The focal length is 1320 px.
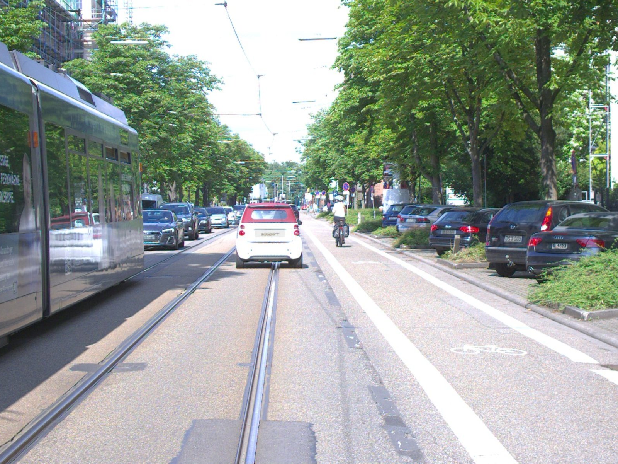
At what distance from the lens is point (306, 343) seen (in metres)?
14.5

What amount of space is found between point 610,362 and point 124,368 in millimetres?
4939

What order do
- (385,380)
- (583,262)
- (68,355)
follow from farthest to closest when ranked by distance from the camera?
1. (583,262)
2. (68,355)
3. (385,380)

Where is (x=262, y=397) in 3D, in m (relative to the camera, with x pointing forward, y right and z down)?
(10.69, -0.38, 1.33)

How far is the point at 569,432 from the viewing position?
920cm

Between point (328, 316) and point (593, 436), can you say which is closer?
point (593, 436)

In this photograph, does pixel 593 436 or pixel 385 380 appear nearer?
pixel 593 436

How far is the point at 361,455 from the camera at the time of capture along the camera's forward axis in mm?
8207

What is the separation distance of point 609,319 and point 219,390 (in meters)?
8.03

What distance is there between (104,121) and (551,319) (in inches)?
273

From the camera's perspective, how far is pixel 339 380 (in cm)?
1156

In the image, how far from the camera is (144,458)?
314 inches

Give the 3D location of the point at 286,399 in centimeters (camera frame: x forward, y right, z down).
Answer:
(1041, -18, 131)

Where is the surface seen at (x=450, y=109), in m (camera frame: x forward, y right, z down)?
(58.28, 6.22, -5.36)

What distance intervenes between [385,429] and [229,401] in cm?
160

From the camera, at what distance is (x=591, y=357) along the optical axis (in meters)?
13.9

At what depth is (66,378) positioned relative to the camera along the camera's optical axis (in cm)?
1171

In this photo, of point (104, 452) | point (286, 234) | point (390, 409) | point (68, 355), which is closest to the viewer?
point (104, 452)

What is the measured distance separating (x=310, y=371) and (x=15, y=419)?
3440 mm

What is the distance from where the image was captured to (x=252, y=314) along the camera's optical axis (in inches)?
716

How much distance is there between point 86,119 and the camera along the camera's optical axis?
17.5 meters

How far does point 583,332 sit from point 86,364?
22.1ft

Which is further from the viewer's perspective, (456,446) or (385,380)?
(385,380)
